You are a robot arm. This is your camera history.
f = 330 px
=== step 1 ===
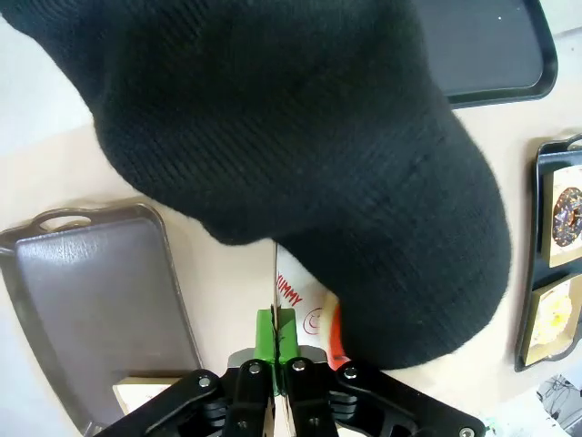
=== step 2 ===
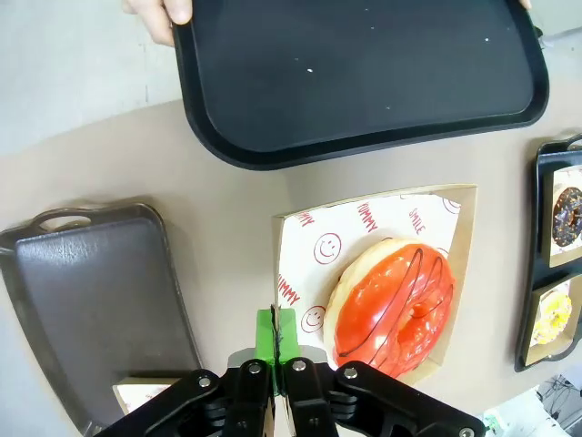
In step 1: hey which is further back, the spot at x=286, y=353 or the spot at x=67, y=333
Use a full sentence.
Of the spot at x=286, y=353 and the spot at x=67, y=333, the one sitting further away is the spot at x=67, y=333.
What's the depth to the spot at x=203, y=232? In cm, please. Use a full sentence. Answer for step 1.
The spot at x=203, y=232 lies at roughly 37.1 cm from the camera.
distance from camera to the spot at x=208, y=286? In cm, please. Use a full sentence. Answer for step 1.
Seen from the camera, the spot at x=208, y=286 lies at a depth of 38.6 cm.
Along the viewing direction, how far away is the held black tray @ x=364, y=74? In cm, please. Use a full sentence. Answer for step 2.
In camera coordinates, the held black tray @ x=364, y=74 has a depth of 23.6 cm.
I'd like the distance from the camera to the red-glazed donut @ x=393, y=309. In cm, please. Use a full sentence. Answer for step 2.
The camera is separated from the red-glazed donut @ x=393, y=309 by 16.1 cm.
